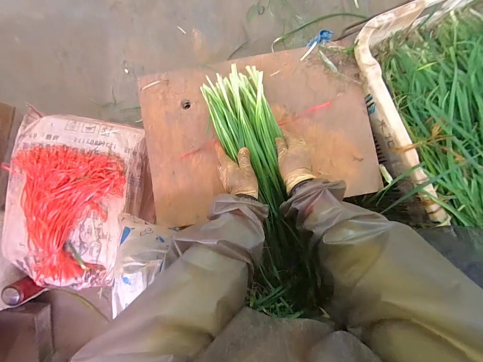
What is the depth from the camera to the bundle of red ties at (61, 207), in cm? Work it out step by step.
Opposite edges: (66, 146), (66, 280)
Physical span parallel to the image plane: about 37.6 cm
Apparent span = 280 - 146 = 134 px
Focal length: about 230 px
Depth = focal length * physical span / apparent span = 230 * 37.6 / 134 = 64.5 cm
